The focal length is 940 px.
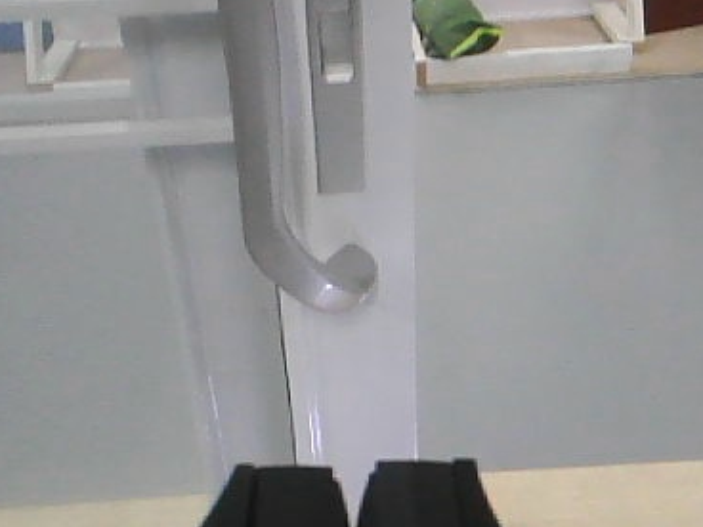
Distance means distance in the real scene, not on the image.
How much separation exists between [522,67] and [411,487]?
266.7cm

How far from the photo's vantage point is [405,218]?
0.51 m

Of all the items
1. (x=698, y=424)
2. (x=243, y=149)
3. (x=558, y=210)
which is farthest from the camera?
(x=558, y=210)

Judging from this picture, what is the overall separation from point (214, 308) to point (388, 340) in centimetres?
10.2

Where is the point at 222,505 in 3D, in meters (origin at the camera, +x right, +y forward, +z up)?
(-0.014, 0.105, -0.027)

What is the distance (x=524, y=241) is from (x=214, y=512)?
191.0cm

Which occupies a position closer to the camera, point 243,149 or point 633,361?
point 243,149

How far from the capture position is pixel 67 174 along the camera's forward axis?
1.664 feet

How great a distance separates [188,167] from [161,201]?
0.03 m

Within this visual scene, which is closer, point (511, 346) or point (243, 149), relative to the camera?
point (243, 149)

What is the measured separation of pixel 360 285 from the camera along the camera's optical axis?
499 mm

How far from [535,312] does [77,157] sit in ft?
4.50

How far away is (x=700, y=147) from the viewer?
7.520ft

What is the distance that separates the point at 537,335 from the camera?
1.72m

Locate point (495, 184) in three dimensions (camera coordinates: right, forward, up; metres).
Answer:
(0.335, 2.191, 0.183)

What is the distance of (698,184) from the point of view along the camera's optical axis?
2145 millimetres

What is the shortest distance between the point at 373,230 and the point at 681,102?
2226mm

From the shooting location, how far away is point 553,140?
2373mm

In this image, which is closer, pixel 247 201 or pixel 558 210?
pixel 247 201

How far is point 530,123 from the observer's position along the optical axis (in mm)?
2458

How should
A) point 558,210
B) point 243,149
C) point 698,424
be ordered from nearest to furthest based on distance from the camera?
point 243,149 < point 698,424 < point 558,210

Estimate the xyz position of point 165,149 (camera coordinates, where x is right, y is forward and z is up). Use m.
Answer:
(-0.096, 0.490, 0.059)

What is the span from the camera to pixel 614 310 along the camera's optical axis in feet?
5.79
